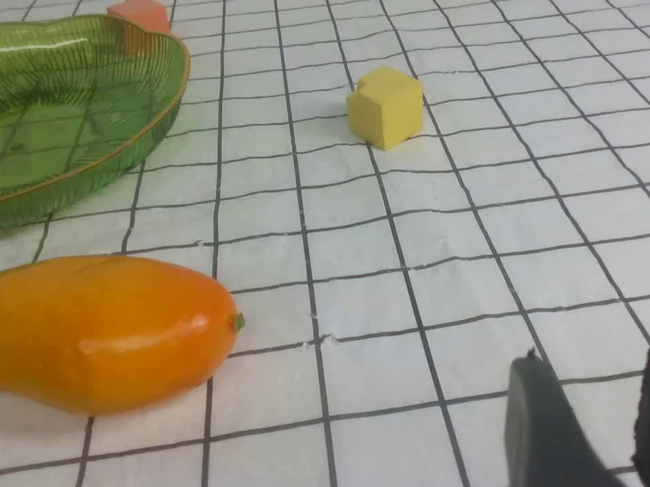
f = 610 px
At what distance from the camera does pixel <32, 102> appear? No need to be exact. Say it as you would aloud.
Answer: forty-seven centimetres
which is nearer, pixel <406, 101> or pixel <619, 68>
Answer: pixel <406, 101>
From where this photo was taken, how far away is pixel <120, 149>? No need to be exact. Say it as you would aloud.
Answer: thirty-five centimetres
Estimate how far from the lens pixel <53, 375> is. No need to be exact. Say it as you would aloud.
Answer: twenty-two centimetres
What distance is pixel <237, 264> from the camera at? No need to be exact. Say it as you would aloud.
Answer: thirty-two centimetres
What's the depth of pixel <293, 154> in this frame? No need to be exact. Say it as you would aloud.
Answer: forty centimetres
